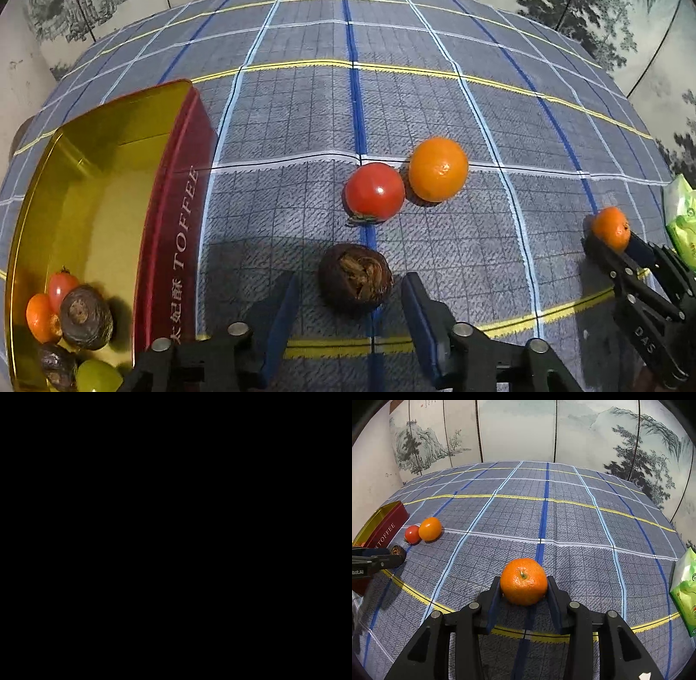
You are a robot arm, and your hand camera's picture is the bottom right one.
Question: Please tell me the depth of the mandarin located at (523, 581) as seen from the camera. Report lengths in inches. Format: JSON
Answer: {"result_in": 3.7}

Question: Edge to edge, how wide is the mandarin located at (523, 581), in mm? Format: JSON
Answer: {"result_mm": 37}

